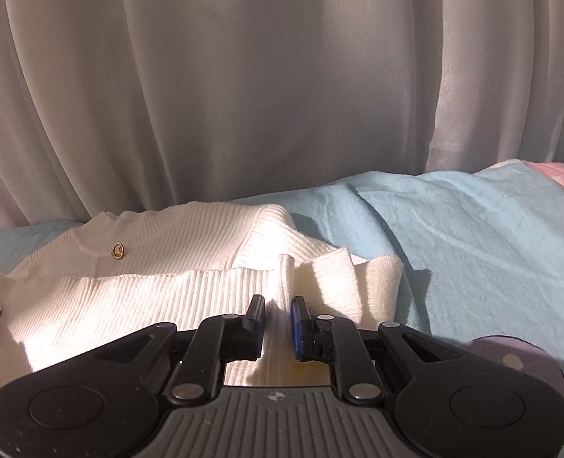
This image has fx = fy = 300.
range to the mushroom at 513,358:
12.3 cm
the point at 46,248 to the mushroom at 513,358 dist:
46.4 cm
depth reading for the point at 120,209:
40.7 cm
